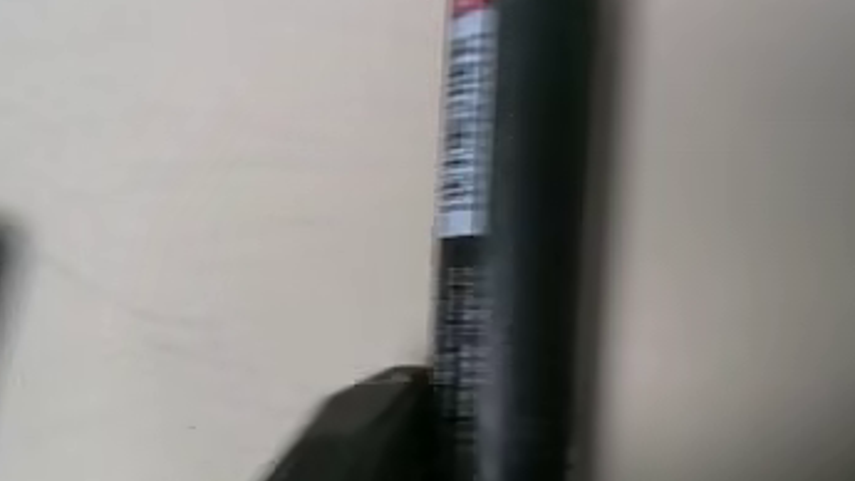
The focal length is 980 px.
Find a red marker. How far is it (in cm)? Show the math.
Position in the image: (506, 348)
Opposite edges: (434, 335), (595, 342)
Span in the image = sqrt((595 - 434)**2 + (342 - 335)**2) = 161 px
Real span ~ 2.0 cm
Distance = focal length * real span / span in the image = 980 * 2.0 / 161 = 12.2 cm
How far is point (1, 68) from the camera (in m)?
0.13
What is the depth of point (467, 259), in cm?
11.4
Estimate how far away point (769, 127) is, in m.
0.12
